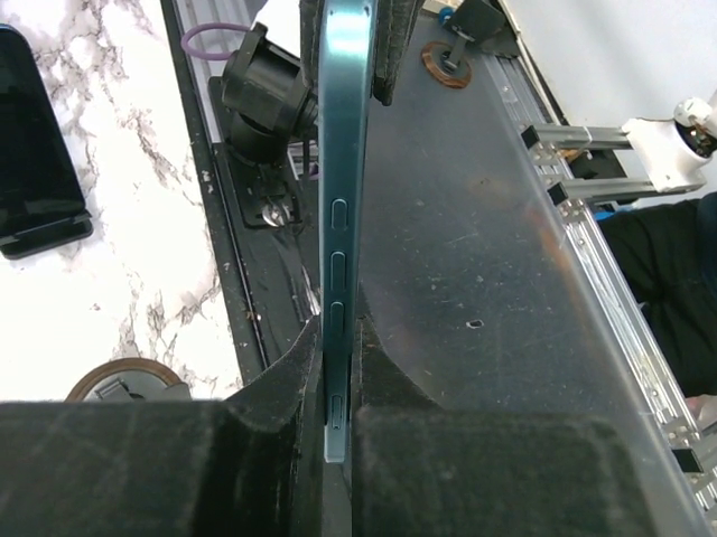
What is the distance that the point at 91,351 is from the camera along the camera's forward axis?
0.36 metres

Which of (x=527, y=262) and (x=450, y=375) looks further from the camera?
(x=527, y=262)

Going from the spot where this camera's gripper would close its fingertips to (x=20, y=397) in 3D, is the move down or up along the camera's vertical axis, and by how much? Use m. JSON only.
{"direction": "down", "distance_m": 0.075}

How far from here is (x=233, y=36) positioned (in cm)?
56.0

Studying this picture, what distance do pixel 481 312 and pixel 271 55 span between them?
373mm

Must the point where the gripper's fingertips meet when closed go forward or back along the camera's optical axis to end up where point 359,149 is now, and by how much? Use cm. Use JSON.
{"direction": "back", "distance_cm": 6.6}

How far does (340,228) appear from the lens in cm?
9.3

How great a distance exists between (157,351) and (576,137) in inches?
29.37

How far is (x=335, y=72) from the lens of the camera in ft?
0.24

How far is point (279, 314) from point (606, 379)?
1.514ft

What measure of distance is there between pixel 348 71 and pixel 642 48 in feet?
7.98

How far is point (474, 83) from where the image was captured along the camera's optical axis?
2.438ft

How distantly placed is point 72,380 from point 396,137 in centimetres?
47.3

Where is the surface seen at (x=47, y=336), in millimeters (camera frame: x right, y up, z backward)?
(-255, -51, -352)

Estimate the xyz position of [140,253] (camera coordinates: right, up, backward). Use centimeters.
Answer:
(-20.7, 1.9, -40.8)

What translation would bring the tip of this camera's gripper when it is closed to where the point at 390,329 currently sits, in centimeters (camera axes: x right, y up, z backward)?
(3.8, -4.3, -33.9)

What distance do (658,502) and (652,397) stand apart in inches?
5.48

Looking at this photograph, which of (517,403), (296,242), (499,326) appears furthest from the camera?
(499,326)

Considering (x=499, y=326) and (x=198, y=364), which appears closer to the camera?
(x=198, y=364)

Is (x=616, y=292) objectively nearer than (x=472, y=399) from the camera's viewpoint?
No

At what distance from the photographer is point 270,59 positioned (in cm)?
37.1

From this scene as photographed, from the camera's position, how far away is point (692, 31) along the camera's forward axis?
5.818 ft

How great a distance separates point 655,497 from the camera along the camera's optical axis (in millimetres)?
553

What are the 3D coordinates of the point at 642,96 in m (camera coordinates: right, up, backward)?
(1.265, 0.798, -1.953)

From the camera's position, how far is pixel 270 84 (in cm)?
37.5

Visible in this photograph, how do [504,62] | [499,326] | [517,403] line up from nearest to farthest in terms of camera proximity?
[517,403], [499,326], [504,62]

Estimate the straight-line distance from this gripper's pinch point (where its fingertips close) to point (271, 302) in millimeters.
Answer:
307
